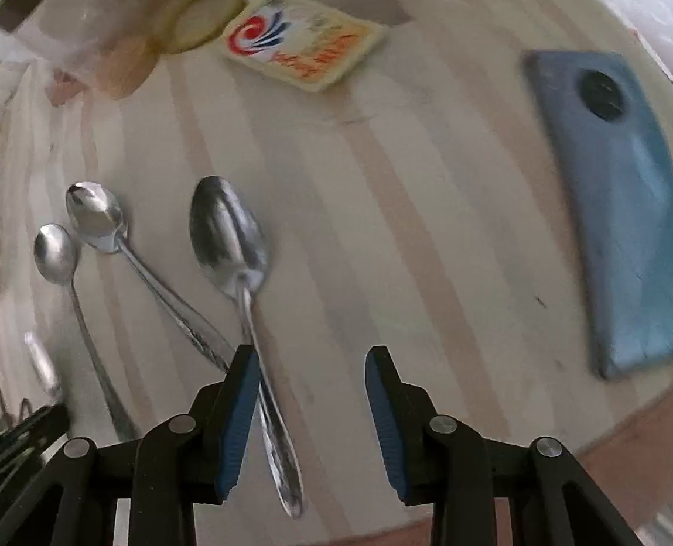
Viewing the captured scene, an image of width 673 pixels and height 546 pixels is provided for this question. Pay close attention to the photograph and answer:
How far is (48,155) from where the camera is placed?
0.209 metres

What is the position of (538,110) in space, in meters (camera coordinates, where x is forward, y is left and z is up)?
(0.138, -0.096, 0.075)

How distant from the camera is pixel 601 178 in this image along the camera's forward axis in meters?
0.122

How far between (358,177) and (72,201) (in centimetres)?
16.6

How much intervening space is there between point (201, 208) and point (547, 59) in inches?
7.14

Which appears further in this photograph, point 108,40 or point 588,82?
point 108,40

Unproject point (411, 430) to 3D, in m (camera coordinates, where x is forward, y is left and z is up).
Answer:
(0.076, -0.018, -0.036)

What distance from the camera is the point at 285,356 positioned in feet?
0.498

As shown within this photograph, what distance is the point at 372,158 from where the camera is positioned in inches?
6.01

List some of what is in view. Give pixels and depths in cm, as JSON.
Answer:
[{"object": "patterned-handle spoon", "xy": [98, 217], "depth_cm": 17.3}, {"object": "larger spoon", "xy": [229, 235], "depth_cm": 14.8}]

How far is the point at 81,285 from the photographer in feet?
0.602

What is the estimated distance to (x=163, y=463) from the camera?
0.197 ft

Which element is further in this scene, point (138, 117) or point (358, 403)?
point (138, 117)

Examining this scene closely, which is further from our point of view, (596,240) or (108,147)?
(108,147)

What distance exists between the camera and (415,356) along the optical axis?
14.0 centimetres

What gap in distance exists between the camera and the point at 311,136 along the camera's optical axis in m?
0.160

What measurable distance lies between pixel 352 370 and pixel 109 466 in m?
0.102

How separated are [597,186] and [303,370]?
0.151 meters
